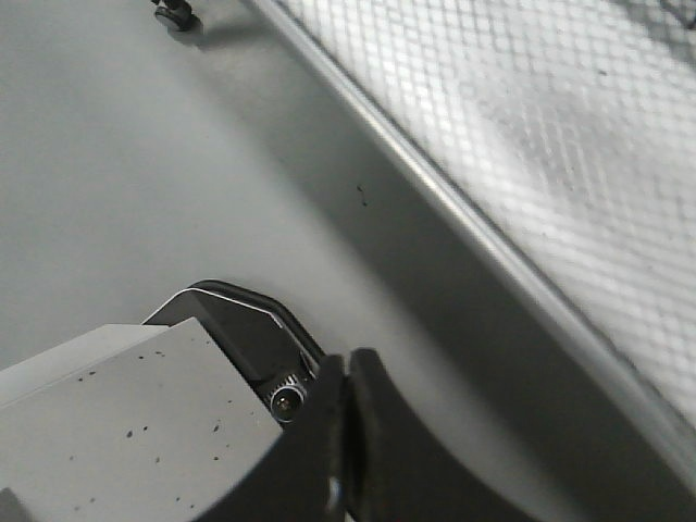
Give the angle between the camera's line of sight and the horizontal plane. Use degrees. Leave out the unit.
79
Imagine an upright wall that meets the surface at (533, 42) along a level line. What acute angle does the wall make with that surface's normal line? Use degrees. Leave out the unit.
0
